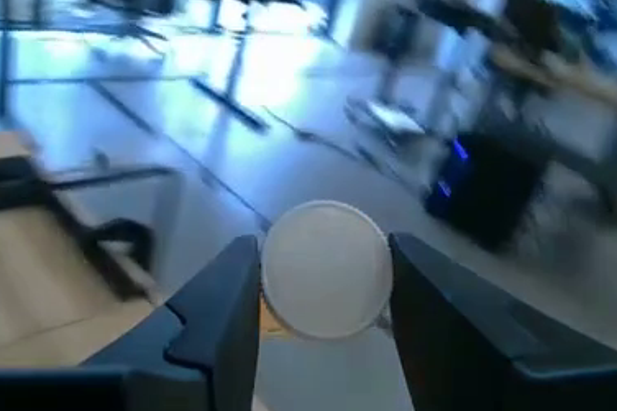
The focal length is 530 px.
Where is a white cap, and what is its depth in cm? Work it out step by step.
Pixel: (327, 255)
Opposite edges: (326, 203), (326, 339)
Span in pixels = 339 - 203 = 136 px
Physical span ≈ 2.6 cm
Distance from the camera = focal length · physical span / span in pixels = 530 · 2.6 / 136 = 10.1 cm
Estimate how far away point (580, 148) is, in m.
2.867
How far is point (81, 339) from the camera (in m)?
0.424
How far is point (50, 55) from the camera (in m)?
3.438
